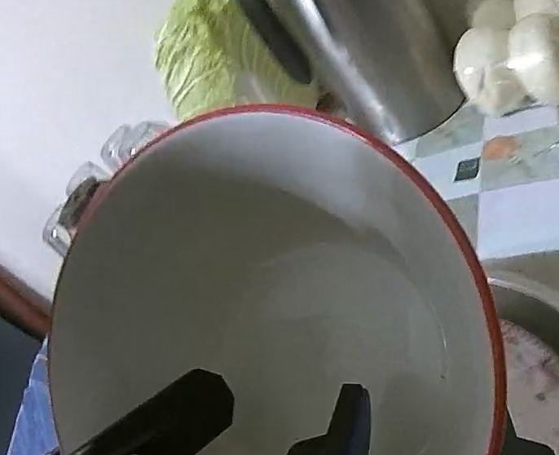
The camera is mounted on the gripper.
Measure how far the bowl located at column 275, row 321 and the spot at column 11, row 285 are from each other. (Unit: cm)
Approx. 163.9cm

Measure how far the spot at column 487, row 195 and the spot at column 413, row 382 are from each other. (Unit: cm)
Approx. 25.9cm

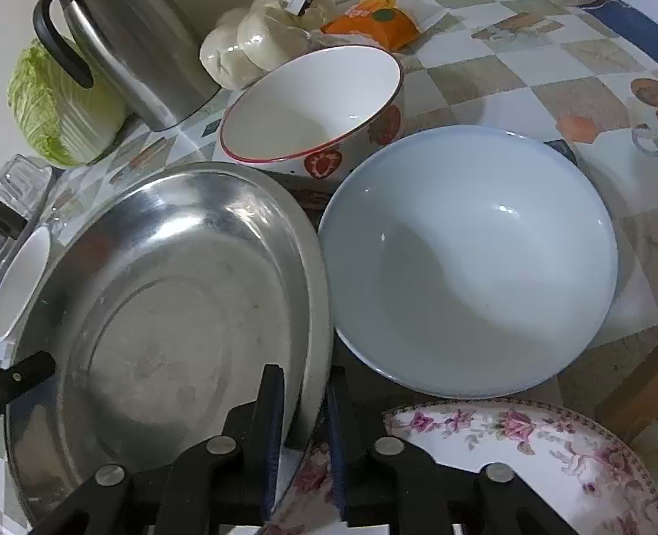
Measure how far the floral plate located at column 572, row 493 and the red-rimmed bowl located at column 315, row 112 are from each other. (Unit: cm)
Approx. 27.0cm

Measure how far the pale blue bowl located at column 469, row 259 and the spot at column 271, row 499 are from each other. (Unit: cm)
Approx. 12.3cm

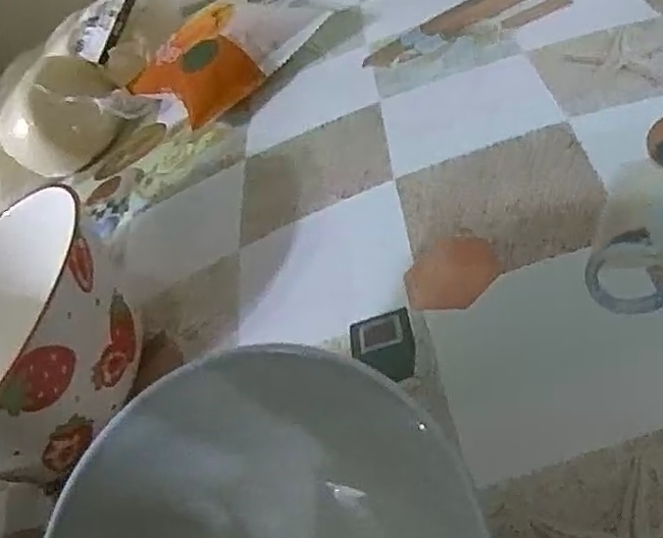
Measure how far the pale grey plate located at column 268, row 532 and the strawberry bowl located at column 11, row 327 are from each other. (Unit: cm)
Approx. 17.9cm

Measure how far the spot at column 370, row 43 and the spot at column 654, row 377 are from each other. (Unit: cm)
Approx. 23.7cm

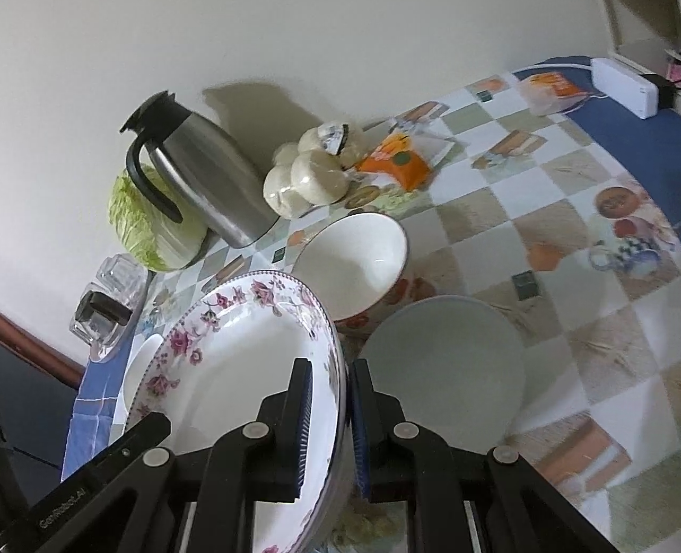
Measure how far the spot at column 211, row 369 and the spot at column 439, row 66 are from each other. (Unit: cm)
Approx. 52.0cm

Measure how far the spot at column 223, row 424 and the spot at column 270, row 493 are from each other. (Unit: cm)
Approx. 13.1cm

